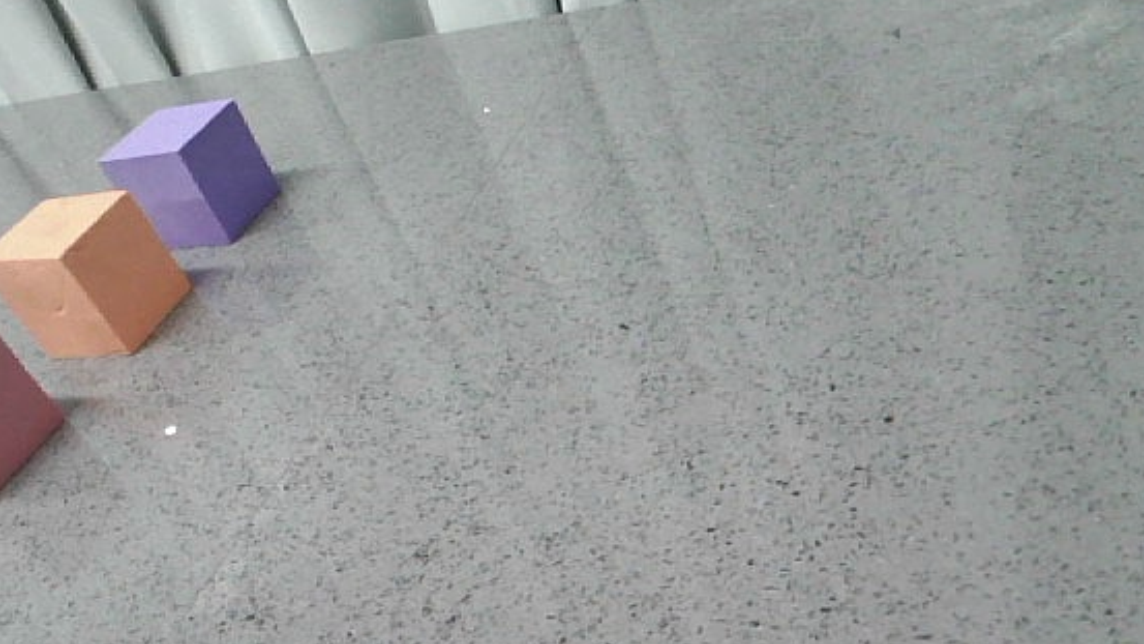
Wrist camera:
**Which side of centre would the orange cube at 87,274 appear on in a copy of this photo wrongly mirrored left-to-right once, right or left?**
right

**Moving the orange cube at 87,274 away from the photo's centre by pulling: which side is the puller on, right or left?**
left

